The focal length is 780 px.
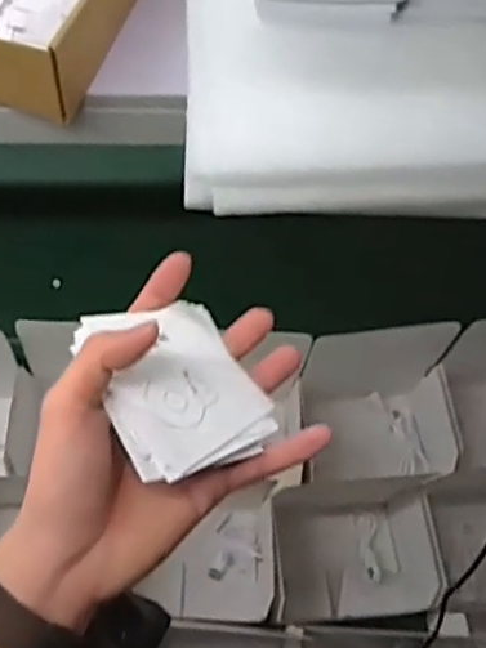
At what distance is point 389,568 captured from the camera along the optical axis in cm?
86.0

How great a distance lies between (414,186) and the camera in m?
0.458

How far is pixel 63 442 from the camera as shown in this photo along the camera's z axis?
0.352 meters

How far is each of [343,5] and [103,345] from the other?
261mm

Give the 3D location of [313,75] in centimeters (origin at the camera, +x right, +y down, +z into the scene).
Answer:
(4.1, -14.9, 46.9)

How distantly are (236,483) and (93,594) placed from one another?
0.297ft

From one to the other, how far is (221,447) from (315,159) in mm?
184

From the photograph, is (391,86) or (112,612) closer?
(112,612)

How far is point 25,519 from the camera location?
356mm

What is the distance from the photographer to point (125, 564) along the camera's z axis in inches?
14.63

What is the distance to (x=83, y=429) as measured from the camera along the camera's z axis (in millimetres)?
356

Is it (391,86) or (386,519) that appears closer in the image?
(391,86)

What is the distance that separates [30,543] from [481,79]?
0.366 metres

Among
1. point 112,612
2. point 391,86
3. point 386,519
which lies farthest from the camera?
point 386,519

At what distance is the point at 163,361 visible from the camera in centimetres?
40.8

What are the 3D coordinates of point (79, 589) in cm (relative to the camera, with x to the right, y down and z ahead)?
(-7.8, 12.5, 36.1)

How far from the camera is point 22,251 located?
109.1 cm

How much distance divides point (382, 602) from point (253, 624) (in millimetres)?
138

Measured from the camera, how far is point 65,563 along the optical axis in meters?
0.356

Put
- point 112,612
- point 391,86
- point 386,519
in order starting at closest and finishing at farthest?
point 112,612, point 391,86, point 386,519

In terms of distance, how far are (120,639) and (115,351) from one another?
14.6 cm

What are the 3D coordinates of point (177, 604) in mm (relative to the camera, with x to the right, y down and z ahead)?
(-72, 297, 825)
